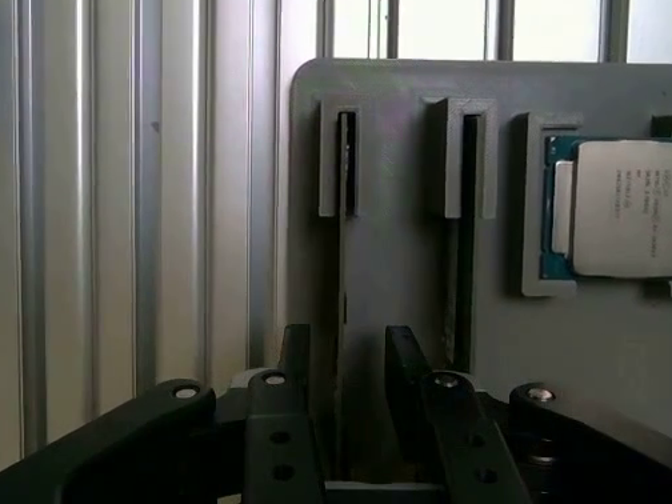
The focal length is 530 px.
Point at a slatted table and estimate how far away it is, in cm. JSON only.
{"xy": [79, 200], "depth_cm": 18.3}
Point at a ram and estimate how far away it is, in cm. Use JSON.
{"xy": [343, 254], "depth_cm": 15.0}
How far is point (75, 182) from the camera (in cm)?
18.3
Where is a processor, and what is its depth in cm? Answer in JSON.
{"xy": [622, 208], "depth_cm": 16.0}
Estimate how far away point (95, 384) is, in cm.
18.6
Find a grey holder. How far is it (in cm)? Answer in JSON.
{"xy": [402, 254], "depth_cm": 17.6}
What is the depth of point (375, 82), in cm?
17.4
